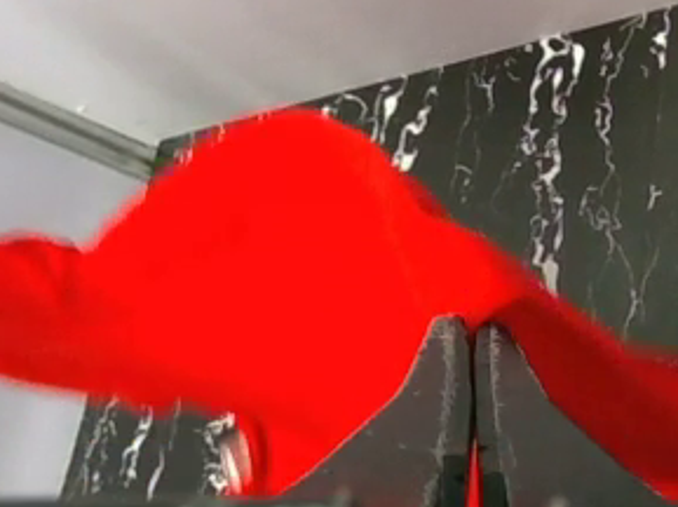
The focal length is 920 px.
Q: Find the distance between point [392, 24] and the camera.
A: Somewhere near 26 in.
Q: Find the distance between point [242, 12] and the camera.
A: Somewhere near 27 in.
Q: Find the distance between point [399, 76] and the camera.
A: Somewhere near 29 in.
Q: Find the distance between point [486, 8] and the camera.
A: Somewhere near 24 in.
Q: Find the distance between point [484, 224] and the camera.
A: Somewhere near 24 in.
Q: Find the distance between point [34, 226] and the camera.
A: Somewhere near 38 in.
